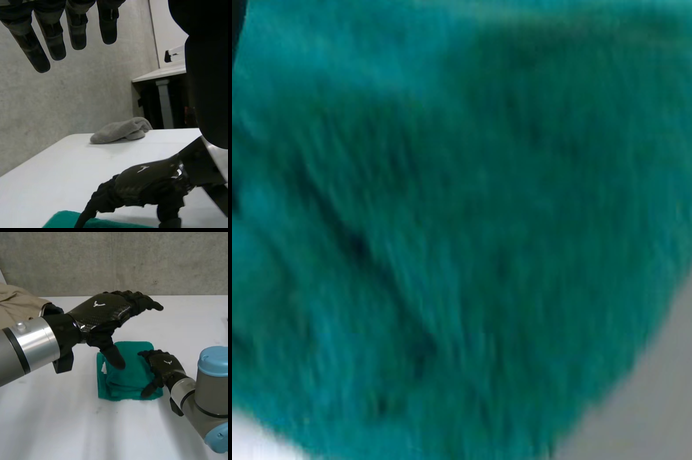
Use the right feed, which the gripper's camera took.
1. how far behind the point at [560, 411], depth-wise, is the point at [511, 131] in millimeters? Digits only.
21
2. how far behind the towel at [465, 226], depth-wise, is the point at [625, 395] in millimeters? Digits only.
22
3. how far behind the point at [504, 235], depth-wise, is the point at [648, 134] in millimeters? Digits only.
25
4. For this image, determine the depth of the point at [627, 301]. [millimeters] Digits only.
111
